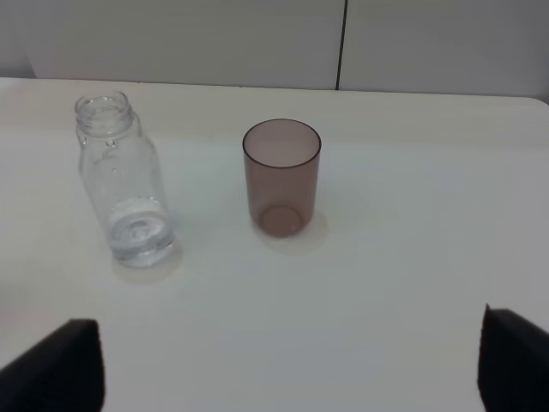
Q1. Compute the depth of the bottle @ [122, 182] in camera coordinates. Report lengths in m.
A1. Around 0.419 metres

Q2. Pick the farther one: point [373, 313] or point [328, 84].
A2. Point [328, 84]

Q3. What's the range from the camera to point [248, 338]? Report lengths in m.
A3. Around 0.448 metres

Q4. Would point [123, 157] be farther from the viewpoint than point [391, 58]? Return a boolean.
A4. False

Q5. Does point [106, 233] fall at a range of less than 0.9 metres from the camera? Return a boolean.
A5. True

